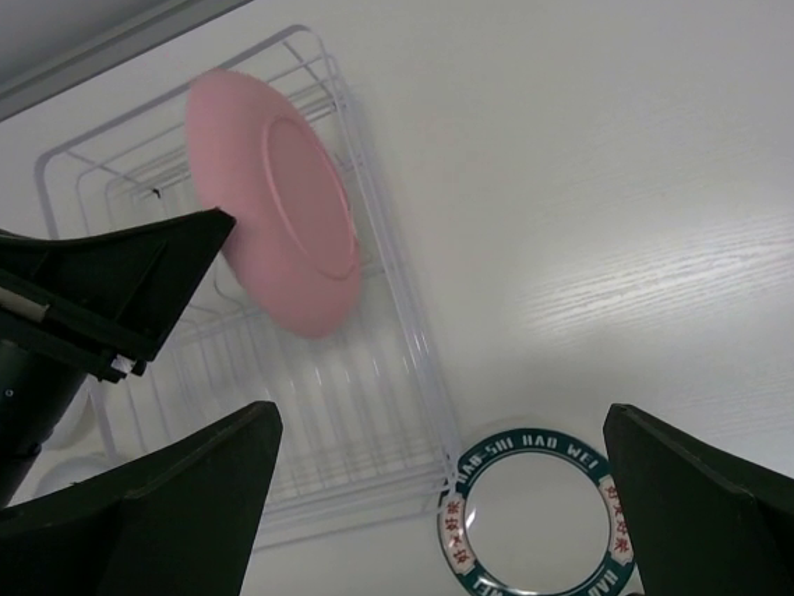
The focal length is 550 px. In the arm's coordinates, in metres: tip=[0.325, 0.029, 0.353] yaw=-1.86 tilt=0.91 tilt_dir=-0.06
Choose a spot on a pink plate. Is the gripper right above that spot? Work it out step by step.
Pink plate: at (261, 166)
Where the gripper would land: (553, 366)
Gap right in the image ≈ -0.166 m
Gap up in the image ≈ 0.134 m
Image right, in the arm's axes = (cos(yaw), sin(yaw)) = (cos(-1.86), sin(-1.86)) = (-0.285, -0.958)
Image up, in the arm's axes = (-sin(yaw), cos(yaw)) = (0.958, -0.285)
Move = gap right * image right + gap up * image up = -0.166 * (-0.285, -0.958) + 0.134 * (0.958, -0.285) = (0.176, 0.121) m
New position = tip + move = (0.325, 0.029) + (0.176, 0.121) = (0.501, 0.150) m
Length of the move = sqrt(0.176^2 + 0.121^2) = 0.214 m
Lined up (within 0.02 m)? 0.214 >= 0.02, so no
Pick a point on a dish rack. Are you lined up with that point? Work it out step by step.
Dish rack: at (370, 443)
Where the gripper would land: (553, 366)
Gap right in the image ≈ -0.180 m
Gap up in the image ≈ -0.078 m
Image right, in the arm's axes = (cos(yaw), sin(yaw)) = (cos(-1.86), sin(-1.86)) = (-0.285, -0.958)
Image up, in the arm's axes = (-sin(yaw), cos(yaw)) = (0.958, -0.285)
Move = gap right * image right + gap up * image up = -0.180 * (-0.285, -0.958) + (-0.078) * (0.958, -0.285) = (-0.023, 0.195) m
New position = tip + move = (0.325, 0.029) + (-0.023, 0.195) = (0.302, 0.224) m
Length of the move = sqrt((-0.023)^2 + 0.195^2) = 0.196 m
Lined up (within 0.02 m)? 0.196 >= 0.02, so no
